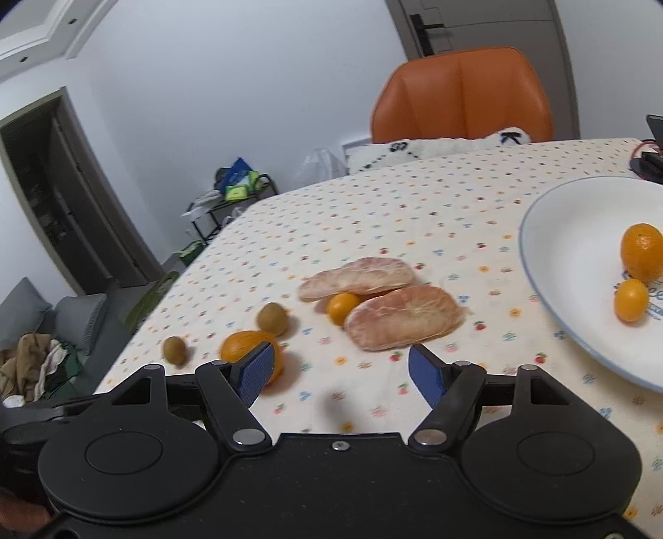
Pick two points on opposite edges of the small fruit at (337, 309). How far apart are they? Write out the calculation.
Physical size ≈ 2.4 cm
Opposite edges: (330, 319), (351, 293)
Apparent size = √((351 − 330)² + (319 − 293)²) = 33 px
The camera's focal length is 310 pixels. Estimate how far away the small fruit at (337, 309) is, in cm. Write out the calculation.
Depth = focal length × physical size ÷ apparent size = 310 × 2.4 ÷ 33 = 22.5 cm
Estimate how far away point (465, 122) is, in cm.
67.2
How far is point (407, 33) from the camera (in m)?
1.163
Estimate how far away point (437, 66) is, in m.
0.645
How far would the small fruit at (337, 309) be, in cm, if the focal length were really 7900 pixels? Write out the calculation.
Depth = focal length × physical size ÷ apparent size = 7900 × 2.4 ÷ 33 = 574.5 cm
